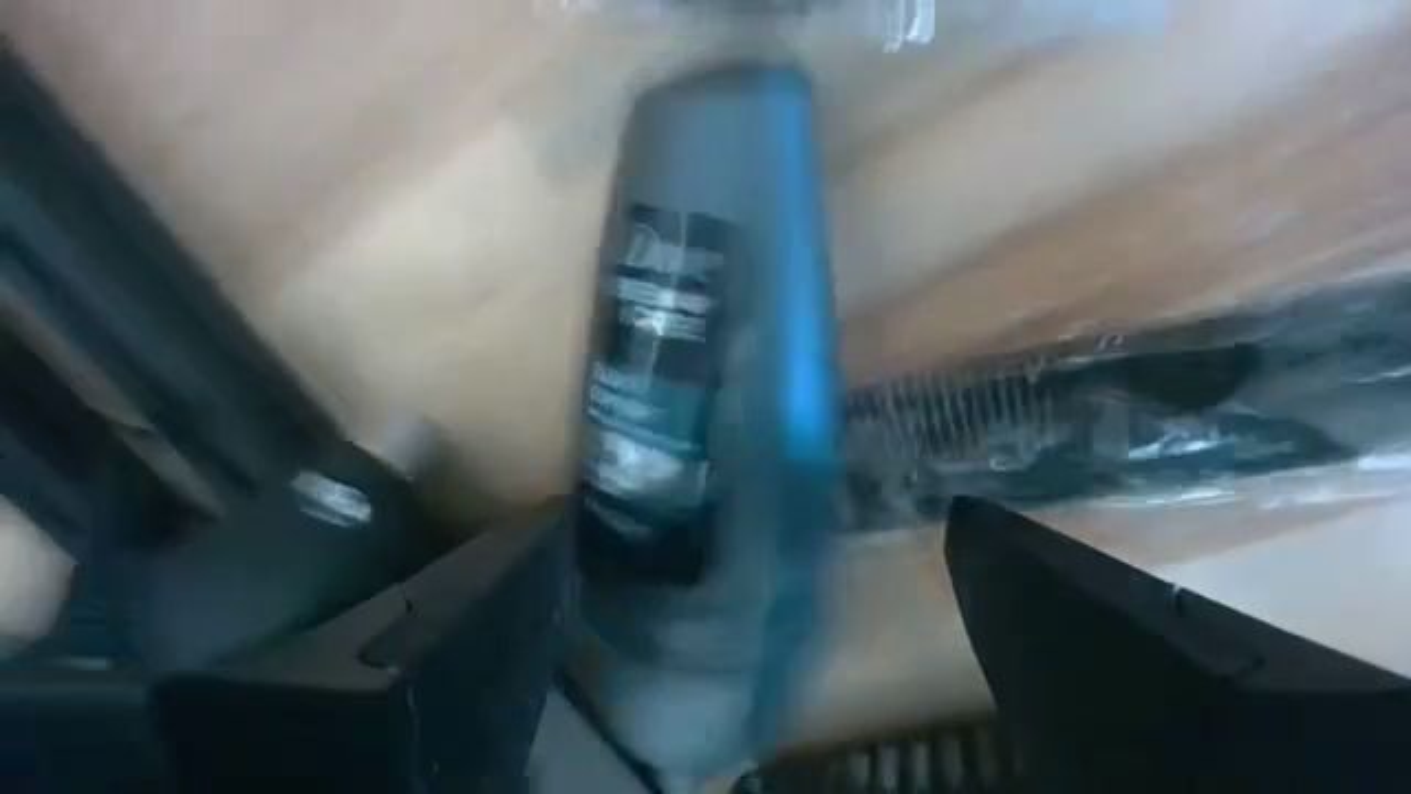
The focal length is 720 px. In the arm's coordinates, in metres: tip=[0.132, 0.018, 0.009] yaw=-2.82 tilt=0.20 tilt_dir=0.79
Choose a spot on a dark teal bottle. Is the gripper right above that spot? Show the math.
Dark teal bottle: at (706, 378)
Going straight down, the gripper lands at: (776, 528)
Error right in the picture ≈ -0.009 m
Error up in the picture ≈ 0.025 m
Picture right, in the arm's axes = (cos(yaw), sin(yaw)) = (cos(-2.82), sin(-2.82)) = (-0.949, -0.316)
Picture up, in the arm's axes = (-sin(yaw), cos(yaw)) = (0.316, -0.949)
Move = error right · picture right + error up · picture up = -0.009 · (-0.949, -0.316) + 0.025 · (0.316, -0.949) = (0.016, -0.021) m
New position = tip + move = (0.132, 0.018) + (0.016, -0.021) = (0.148, -0.003) m
Distance to move = √(0.016² + (-0.021)²) = 0.026 m
Lined up (within 0.02 m)? 0.026 ≥ 0.02, so no
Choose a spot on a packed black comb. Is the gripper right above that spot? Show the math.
Packed black comb: at (1103, 409)
Going straight down, the gripper lands at: (776, 528)
Error right in the picture ≈ 0.051 m
Error up in the picture ≈ 0.013 m
Picture right, in the arm's axes = (cos(yaw), sin(yaw)) = (cos(-2.82), sin(-2.82)) = (-0.949, -0.316)
Picture up, in the arm's axes = (-sin(yaw), cos(yaw)) = (0.316, -0.949)
Move = error right · picture right + error up · picture up = 0.051 · (-0.949, -0.316) + 0.013 · (0.316, -0.949) = (-0.044, -0.028) m
New position = tip + move = (0.132, 0.018) + (-0.044, -0.028) = (0.088, -0.010) m
Distance to move = √((-0.044)² + (-0.028)²) = 0.052 m
Lined up (within 0.02 m)? 0.052 ≥ 0.02, so no
